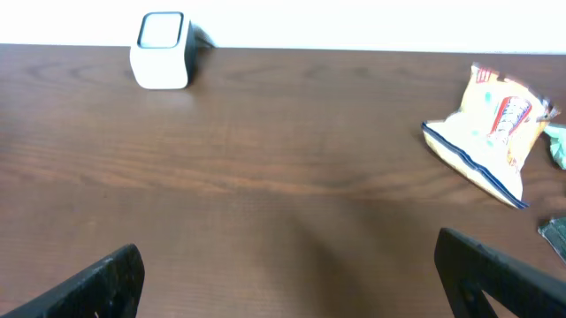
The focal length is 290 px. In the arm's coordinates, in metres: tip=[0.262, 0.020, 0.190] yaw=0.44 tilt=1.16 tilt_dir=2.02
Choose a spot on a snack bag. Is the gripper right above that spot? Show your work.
Snack bag: at (482, 140)
Where the gripper would land: below the image
Gap right in the image ≈ 0.229 m
Gap up in the image ≈ 0.197 m
Image right, in the arm's axes = (cos(yaw), sin(yaw)) = (cos(0.44), sin(0.44)) = (0.905, 0.426)
Image up, in the arm's axes = (-sin(yaw), cos(yaw)) = (-0.426, 0.905)
Move = gap right × image right + gap up × image up = 0.229 × (0.905, 0.426) + 0.197 × (-0.426, 0.905) = (0.123, 0.276) m
Goal = tip + move = (0.262, 0.020) + (0.123, 0.276) = (0.385, 0.296) m
Length of the move = √(0.123² + 0.276²) = 0.302 m
Lined up (within 0.02 m)? 0.302 ≥ 0.02, so no
